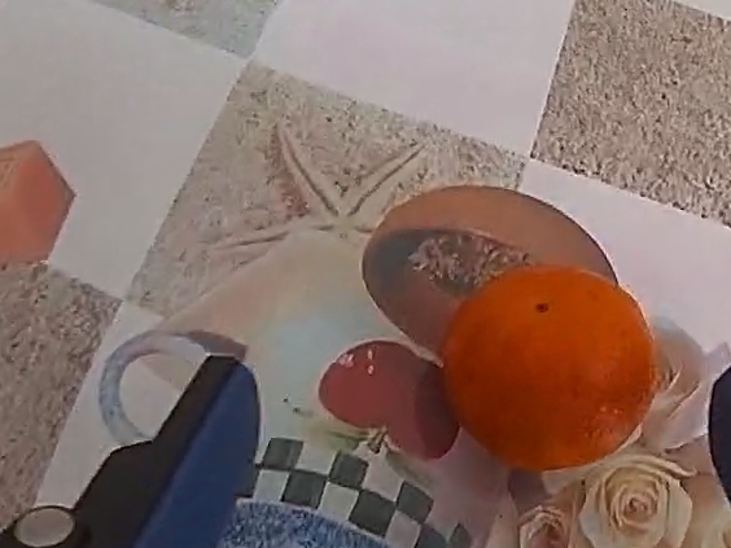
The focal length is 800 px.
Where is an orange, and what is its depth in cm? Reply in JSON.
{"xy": [545, 351], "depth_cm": 12.4}
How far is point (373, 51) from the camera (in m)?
0.18
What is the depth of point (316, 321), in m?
0.15
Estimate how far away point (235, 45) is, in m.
0.17
